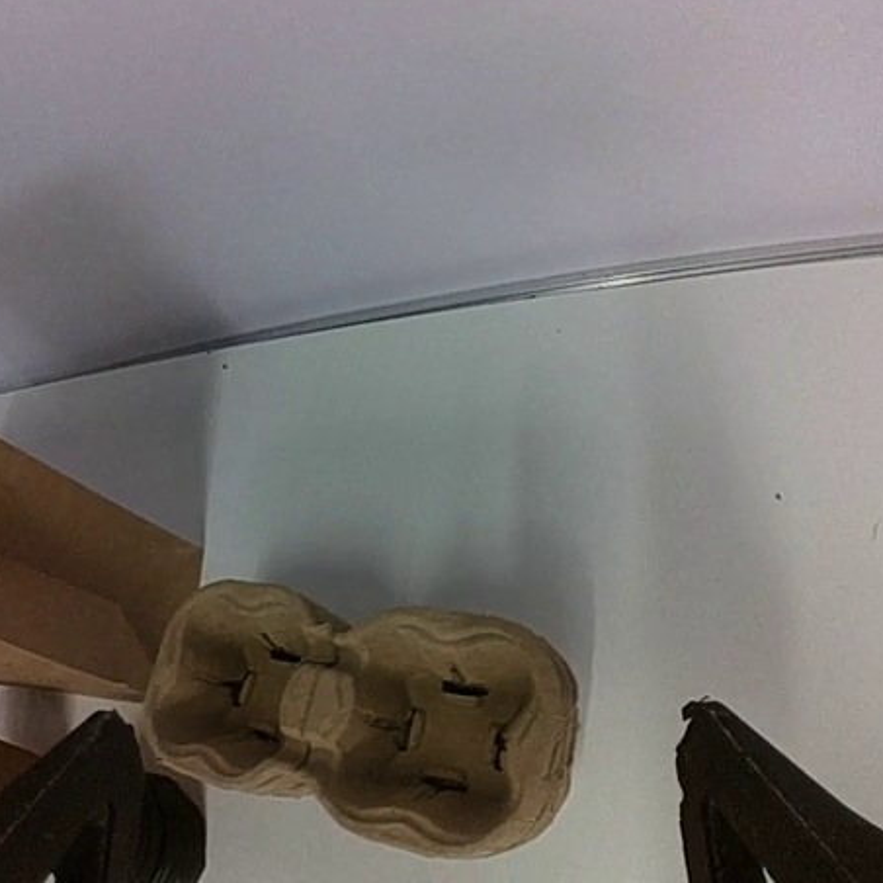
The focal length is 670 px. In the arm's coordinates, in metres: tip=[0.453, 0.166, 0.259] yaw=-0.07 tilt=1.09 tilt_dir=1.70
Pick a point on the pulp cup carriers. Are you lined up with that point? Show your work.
Pulp cup carriers: at (368, 717)
Where the gripper would land, going straight down: (597, 784)
Offset right in the image ~ -0.089 m
Offset up in the image ~ 0.035 m
Image right, in the arm's axes = (cos(yaw), sin(yaw)) = (cos(-0.07), sin(-0.07)) = (0.998, -0.070)
Image up, in the arm's axes = (-sin(yaw), cos(yaw)) = (0.070, 0.998)
Move = offset right * image right + offset up * image up = -0.089 * (0.998, -0.070) + 0.035 * (0.070, 0.998) = (-0.086, 0.041) m
New position = tip + move = (0.453, 0.166) + (-0.086, 0.041) = (0.367, 0.207) m
Distance to move = sqrt((-0.086)**2 + 0.041**2) = 0.095 m
Lined up (within 0.02 m)? 0.095 >= 0.02, so no
